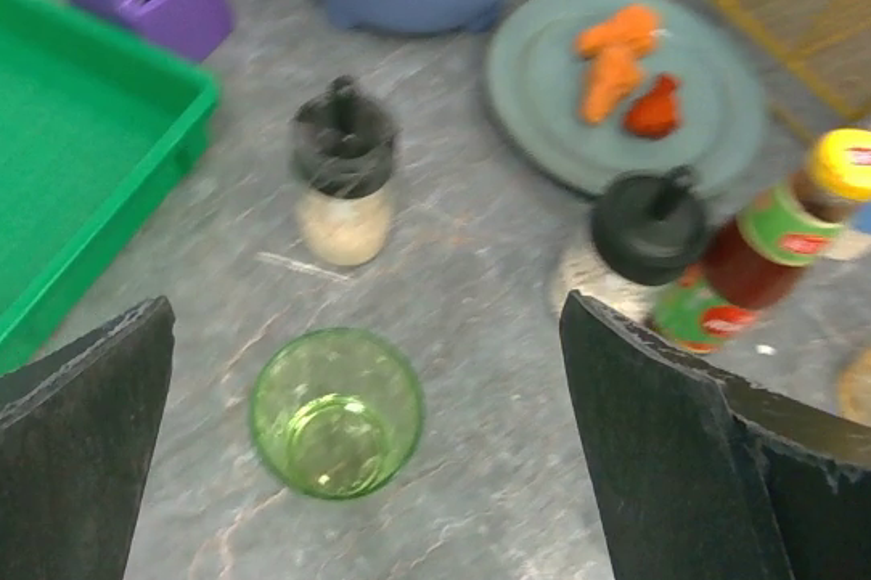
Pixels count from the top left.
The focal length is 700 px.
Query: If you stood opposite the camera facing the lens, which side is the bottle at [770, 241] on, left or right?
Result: left
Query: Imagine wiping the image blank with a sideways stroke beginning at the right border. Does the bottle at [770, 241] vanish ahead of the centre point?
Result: yes
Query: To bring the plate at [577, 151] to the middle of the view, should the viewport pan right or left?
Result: right
